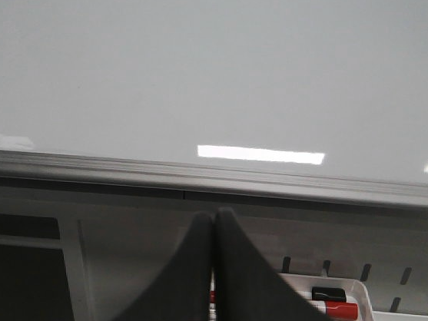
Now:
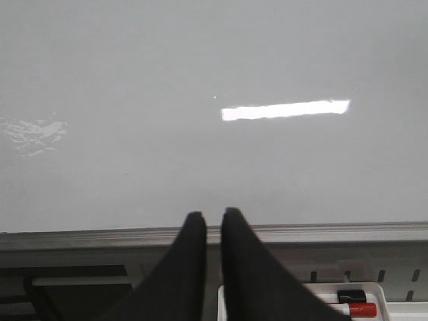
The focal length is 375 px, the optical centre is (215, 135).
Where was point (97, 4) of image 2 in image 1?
out of view
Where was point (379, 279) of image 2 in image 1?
[362, 277]
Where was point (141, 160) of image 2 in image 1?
[101, 73]
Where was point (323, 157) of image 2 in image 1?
[319, 97]
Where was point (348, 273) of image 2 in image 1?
[327, 264]
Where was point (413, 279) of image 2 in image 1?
[401, 282]
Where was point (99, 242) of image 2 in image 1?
[28, 167]
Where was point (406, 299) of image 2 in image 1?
[391, 308]
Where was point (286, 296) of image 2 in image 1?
on the gripper
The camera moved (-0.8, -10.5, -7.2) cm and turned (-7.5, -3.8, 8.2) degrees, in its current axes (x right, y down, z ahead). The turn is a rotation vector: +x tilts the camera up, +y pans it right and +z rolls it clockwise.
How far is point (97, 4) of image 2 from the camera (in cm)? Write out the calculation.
In image 1: out of view, so can't triangulate
Depth ~ 38.5 cm
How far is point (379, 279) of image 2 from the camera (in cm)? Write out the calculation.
In image 1: (362, 277)
Lens distortion: small
With the camera's turn undone = (362, 277) rotated by (7.5, 3.8, -8.2) degrees = (401, 203)
Shift in y = 203 - 279 = -76 px
Pixels from centre = 203 - 135 = 68 px
Depth = (focal length * move down - pixels from centre * move ahead) / shift = (375 * (-10.5) - 68 * (-7.2)) / (-76) = (-3937.5 - (-489.6)) / (-76) = -3447.9 / (-76) = 45.4 cm
